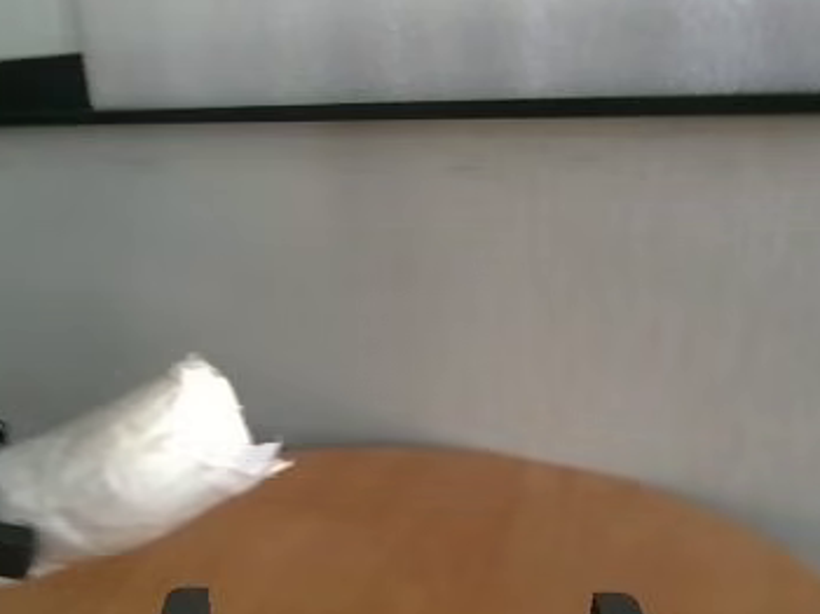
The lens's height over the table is 31 centimetres.
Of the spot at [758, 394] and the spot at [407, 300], the spot at [407, 300] is higher.
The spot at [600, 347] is 9 centimetres above the table.
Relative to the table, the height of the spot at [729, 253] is 16 centimetres.
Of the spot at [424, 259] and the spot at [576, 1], the spot at [576, 1] is higher.
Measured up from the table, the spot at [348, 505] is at 0 centimetres.
